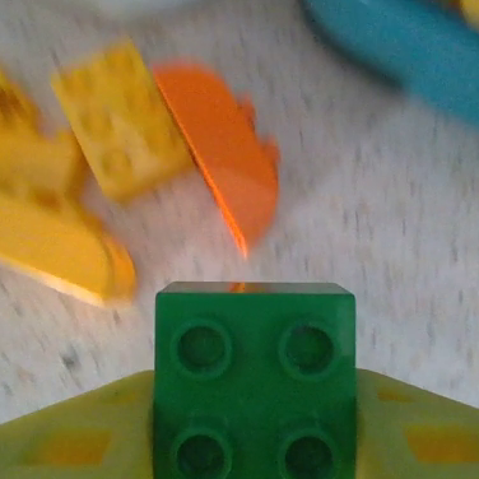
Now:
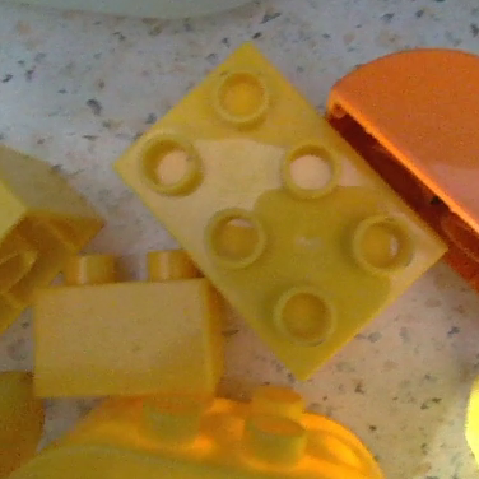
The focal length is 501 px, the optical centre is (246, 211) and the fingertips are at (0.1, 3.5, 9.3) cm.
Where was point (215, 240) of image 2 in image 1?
[88, 123]
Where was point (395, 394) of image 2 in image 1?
[162, 234]
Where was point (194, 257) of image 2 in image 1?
[76, 129]
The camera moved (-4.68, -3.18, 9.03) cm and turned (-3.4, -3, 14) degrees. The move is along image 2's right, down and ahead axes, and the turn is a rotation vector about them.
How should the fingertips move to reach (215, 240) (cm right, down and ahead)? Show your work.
Match in image 1: (88, 123)
Lens distortion: small
Corrected for the turn = (88, 123) rotated by (3.4, 3, -14) degrees = (95, 132)
Shift in x = 95 − 215 = -120 px
Pixels from centre = 95 − 246 = -151 px
Depth = (focal length × move right − pixels from centre × move ahead) / shift = (501 × (-4.68) − (-151) × 9.03) / (-120) = (-2344.68 − (-1363.53)) / (-120) = -981.15 / (-120) = 8.2 cm
Right of the camera = (x − centre x) × depth / focal length = (215 − 246) × 8.2 / 501 = -0.5 cm
Down from the camera = (y − centre y) × depth / focal length = (240 − 211) × 8.2 / 501 = 0.5 cm
Offset = (right, down, depth) − fingertips = (-0.5, 0.5, 8.2) − (0.1, 3.5, 9.3) = (-0.6, -3.0, -1.1) cm
Between the fingers? no
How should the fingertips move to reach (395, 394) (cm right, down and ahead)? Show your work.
Match in image 1: (162, 234)
Lens distortion: small
Corrected for the turn = (162, 234) rotated by (3.4, 3, -14) degrees = (193, 221)
Shift in x = 193 − 395 = -202 px
Pixels from centre = 193 − 246 = -53 px
Depth = (focal length × move right − pixels from centre × move ahead) / shift = (501 × (-4.68) − (-53) × 9.03) / (-202) = (-2344.68 − (-478.59)) / (-202) = -1866.09 / (-202) = 9.2 cm
Right of the camera = (x − centre x) × depth / focal length = (395 − 246) × 9.2 / 501 = 2.7 cm
Down from the camera = (y − centre y) × depth / focal length = (394 − 211) × 9.2 / 501 = 3.4 cm
Offset = (right, down, depth) − fingertips = (2.7, 3.4, 9.2) − (0.1, 3.5, 9.3) = (2.6, -0.1, -0.1) cm
Between the fingers? maybe
